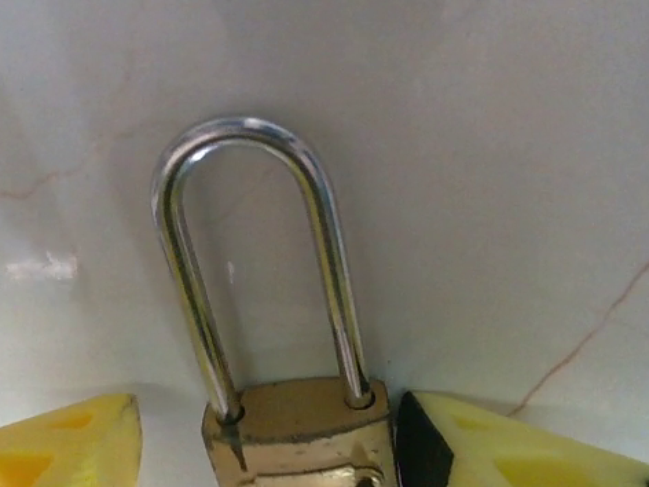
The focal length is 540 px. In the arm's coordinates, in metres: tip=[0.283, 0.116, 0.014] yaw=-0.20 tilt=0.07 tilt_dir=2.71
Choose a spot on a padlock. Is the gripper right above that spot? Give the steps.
Padlock: pixel (299, 449)
Where the gripper would land: (271, 421)
Offset right in the picture ≈ 0.004 m
Offset up in the picture ≈ 0.004 m
Picture right, in the arm's axes = (cos(yaw), sin(yaw)) = (cos(-0.20), sin(-0.20)) = (0.980, -0.199)
Picture up, in the arm's axes = (-sin(yaw), cos(yaw)) = (0.199, 0.980)
Move = offset right * picture right + offset up * picture up = 0.004 * (0.980, -0.199) + 0.004 * (0.199, 0.980) = (0.005, 0.003) m
Target = tip + move = (0.283, 0.116) + (0.005, 0.003) = (0.288, 0.119) m
Length of the move = sqrt(0.005^2 + 0.003^2) = 0.006 m
Lined up (within 0.02 m)? 0.006 < 0.02, so yes
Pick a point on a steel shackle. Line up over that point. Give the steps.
Steel shackle: pixel (237, 131)
Where the gripper would land: (271, 421)
Offset right in the picture ≈ -0.004 m
Offset up in the picture ≈ 0.052 m
Picture right, in the arm's axes = (cos(yaw), sin(yaw)) = (cos(-0.20), sin(-0.20)) = (0.980, -0.199)
Picture up, in the arm's axes = (-sin(yaw), cos(yaw)) = (0.199, 0.980)
Move = offset right * picture right + offset up * picture up = -0.004 * (0.980, -0.199) + 0.052 * (0.199, 0.980) = (0.006, 0.052) m
Target = tip + move = (0.283, 0.116) + (0.006, 0.052) = (0.289, 0.168) m
Length of the move = sqrt(0.006^2 + 0.052^2) = 0.052 m
Already lined up (within 0.02 m)? 0.052 >= 0.02, so no
